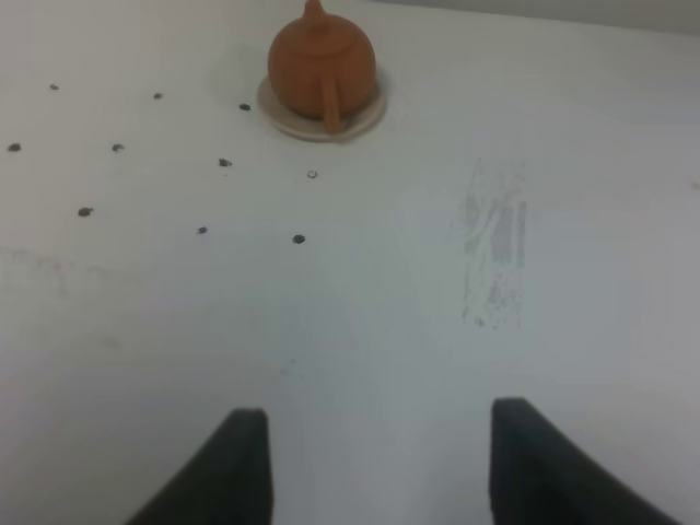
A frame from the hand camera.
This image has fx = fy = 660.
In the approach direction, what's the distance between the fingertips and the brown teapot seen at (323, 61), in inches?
Approximately 16.8 inches.
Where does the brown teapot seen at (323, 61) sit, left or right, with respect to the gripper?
Left.
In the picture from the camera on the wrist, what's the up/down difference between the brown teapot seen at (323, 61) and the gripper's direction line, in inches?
0.8 inches up.
